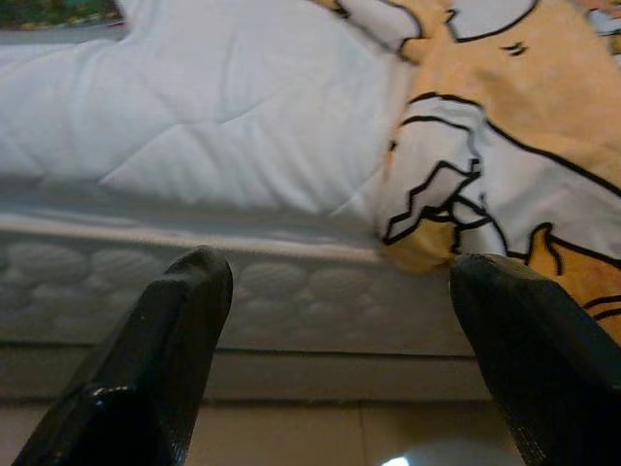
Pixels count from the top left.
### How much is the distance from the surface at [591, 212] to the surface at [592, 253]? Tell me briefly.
Somewhere around 1.4 inches.

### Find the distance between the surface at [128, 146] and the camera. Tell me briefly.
12.4 inches from the camera.

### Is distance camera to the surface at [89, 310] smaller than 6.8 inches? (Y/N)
N

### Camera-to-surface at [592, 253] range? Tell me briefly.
Roughly 12.9 inches.

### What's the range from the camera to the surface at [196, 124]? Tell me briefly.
Approximately 13.0 inches.

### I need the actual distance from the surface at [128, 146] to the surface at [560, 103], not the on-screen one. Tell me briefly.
Around 14.4 inches.

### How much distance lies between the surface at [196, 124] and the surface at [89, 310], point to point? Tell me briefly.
~9.4 inches

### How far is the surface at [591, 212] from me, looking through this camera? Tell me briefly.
It's roughly 12.8 inches from the lens.

